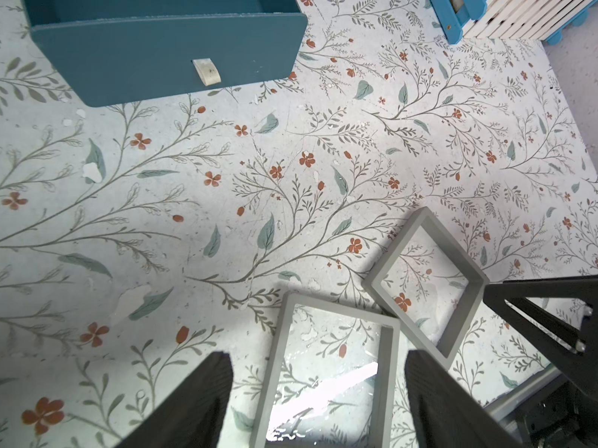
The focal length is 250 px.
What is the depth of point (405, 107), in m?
0.327
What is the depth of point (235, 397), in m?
0.191
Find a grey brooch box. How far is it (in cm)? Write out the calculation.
Position in the image: (423, 218)
Edges: (391, 243), (468, 329)
Span in the image = sqrt((468 - 391)**2 + (329 - 243)**2) = 115 px
Real span ~ 12.5 cm
Distance = focal length * real span / span in the image = 250 * 12.5 / 115 = 27.2 cm
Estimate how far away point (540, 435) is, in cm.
27.1
